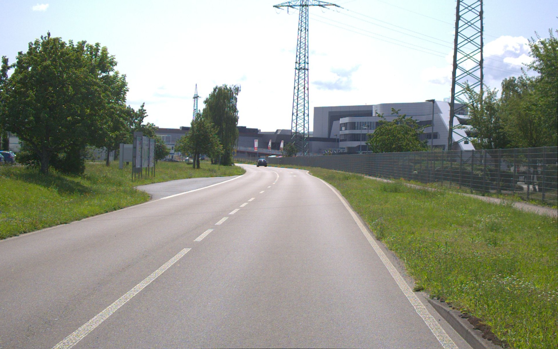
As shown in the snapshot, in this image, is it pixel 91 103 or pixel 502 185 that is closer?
pixel 91 103

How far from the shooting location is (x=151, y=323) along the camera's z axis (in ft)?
30.0

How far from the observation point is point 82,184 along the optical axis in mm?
39895

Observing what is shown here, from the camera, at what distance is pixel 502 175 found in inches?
1707

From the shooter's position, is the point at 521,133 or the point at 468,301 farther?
the point at 521,133

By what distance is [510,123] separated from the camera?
146 ft

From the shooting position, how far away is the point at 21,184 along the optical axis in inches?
1302

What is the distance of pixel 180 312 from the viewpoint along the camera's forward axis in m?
9.83

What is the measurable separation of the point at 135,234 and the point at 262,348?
11755 millimetres

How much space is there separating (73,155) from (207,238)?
28.9 m

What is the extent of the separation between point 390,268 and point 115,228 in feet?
28.0

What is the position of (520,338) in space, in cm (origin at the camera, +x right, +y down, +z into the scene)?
(188, 128, 767)

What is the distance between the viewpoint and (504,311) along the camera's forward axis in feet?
29.5

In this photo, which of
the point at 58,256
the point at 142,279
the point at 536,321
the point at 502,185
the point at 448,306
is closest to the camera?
the point at 536,321

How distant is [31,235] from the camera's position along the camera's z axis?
19.3 meters

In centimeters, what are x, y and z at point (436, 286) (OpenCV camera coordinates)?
(184, 133, 1155)

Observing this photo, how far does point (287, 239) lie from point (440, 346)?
34.7ft

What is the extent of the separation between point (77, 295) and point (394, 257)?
6212 millimetres

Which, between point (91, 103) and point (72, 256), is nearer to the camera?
point (72, 256)

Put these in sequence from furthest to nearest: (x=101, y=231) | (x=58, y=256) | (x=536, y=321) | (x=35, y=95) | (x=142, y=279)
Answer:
(x=35, y=95) > (x=101, y=231) > (x=58, y=256) > (x=142, y=279) > (x=536, y=321)

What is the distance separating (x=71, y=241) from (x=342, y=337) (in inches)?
415

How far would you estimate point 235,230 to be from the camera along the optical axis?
68.3 ft

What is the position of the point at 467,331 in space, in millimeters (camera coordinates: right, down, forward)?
(1653, 1380, 8635)
